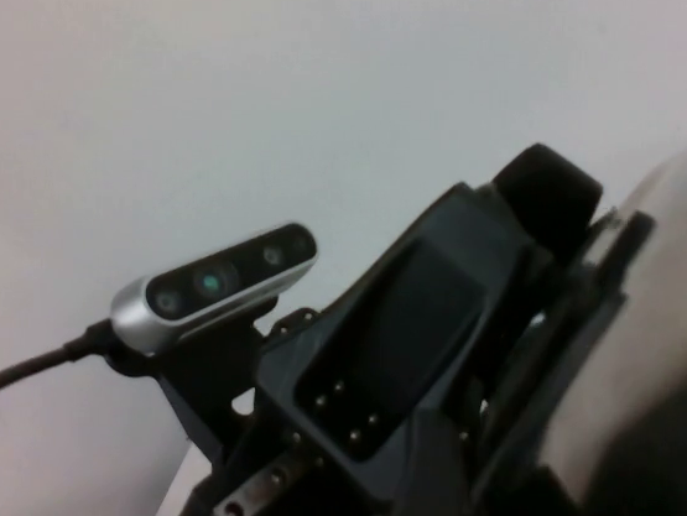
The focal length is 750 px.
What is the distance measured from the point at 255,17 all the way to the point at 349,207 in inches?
8.22

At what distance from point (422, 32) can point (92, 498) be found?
0.76m

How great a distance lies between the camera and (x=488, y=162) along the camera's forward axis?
0.61 m

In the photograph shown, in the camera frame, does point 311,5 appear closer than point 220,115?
Yes

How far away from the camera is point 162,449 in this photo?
1013 mm

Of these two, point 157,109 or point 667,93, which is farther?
point 157,109

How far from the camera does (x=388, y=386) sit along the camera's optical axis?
0.15 meters

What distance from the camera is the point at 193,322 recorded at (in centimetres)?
24.0

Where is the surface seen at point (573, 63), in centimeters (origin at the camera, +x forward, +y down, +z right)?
(49.3, -12.6, 14.9)

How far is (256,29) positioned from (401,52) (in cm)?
12.8

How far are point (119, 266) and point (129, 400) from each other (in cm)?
19.9

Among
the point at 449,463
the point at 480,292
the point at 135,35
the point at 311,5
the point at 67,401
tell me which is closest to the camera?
the point at 449,463

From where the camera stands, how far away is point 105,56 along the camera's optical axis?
689 mm

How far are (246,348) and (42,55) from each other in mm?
559

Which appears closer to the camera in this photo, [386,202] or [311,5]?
[311,5]

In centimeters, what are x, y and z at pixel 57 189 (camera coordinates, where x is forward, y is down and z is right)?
(82.9, -7.5, -31.6)

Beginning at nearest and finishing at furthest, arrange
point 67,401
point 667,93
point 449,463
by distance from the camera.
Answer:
point 449,463 < point 667,93 < point 67,401

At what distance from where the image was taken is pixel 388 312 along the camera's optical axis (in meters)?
0.17

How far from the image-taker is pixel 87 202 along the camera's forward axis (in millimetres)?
834

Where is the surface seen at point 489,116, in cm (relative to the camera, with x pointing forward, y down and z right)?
(57.0, -10.6, 11.0)

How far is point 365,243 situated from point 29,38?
14.72 inches

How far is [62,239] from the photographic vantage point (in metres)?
0.88

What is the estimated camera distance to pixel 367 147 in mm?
660
